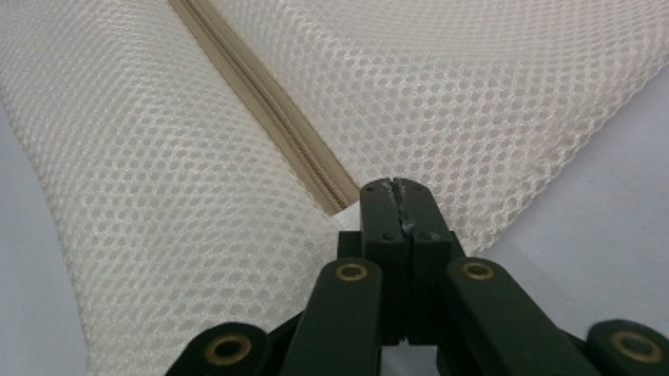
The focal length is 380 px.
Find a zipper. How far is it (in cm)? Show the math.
Position in the image: (254, 88)
Endpoints: (246, 106), (277, 82)
Apparent size = √((277 − 246)² + (106 − 82)²) = 39 px
Real size ≈ 1.5 cm
Distance from the camera = focal length × real size ÷ apparent size = 380 × 1.5 ÷ 39 = 14.6 cm
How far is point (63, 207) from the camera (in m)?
0.109
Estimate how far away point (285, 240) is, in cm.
9.5
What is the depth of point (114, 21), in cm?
16.3
